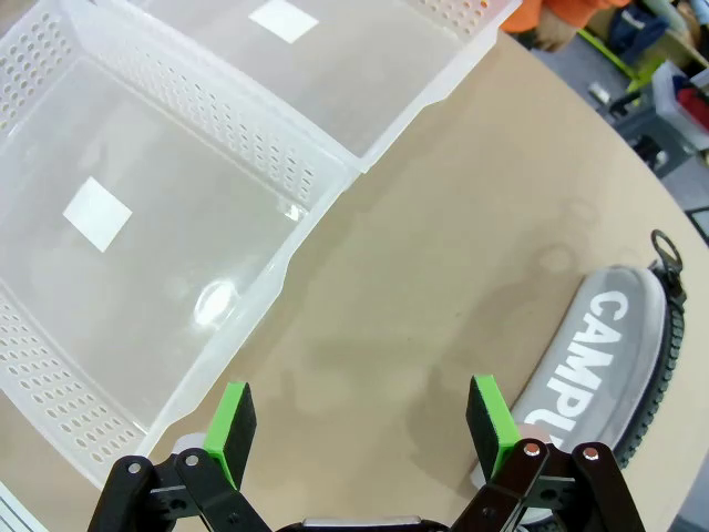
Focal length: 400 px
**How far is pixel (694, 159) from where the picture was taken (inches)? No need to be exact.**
55 in.

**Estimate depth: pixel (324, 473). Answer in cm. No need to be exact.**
24 cm.

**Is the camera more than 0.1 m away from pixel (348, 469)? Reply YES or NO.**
YES.

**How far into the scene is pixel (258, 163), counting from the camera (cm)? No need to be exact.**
25 cm.

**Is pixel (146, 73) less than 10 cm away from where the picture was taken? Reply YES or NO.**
NO.

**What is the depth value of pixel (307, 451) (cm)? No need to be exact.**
24 cm.

